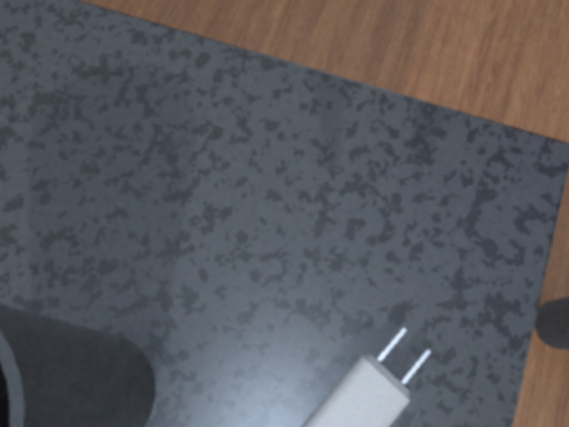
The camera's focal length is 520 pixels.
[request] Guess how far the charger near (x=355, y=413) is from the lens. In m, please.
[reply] 0.196 meters
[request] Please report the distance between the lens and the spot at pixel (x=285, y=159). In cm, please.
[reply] 24.1 centimeters
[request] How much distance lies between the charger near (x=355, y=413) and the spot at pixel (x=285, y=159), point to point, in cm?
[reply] 11.3 centimeters
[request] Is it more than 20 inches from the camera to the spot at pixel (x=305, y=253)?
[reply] no
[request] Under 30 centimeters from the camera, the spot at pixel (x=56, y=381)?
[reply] yes
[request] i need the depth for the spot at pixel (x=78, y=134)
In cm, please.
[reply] 25.9 centimeters
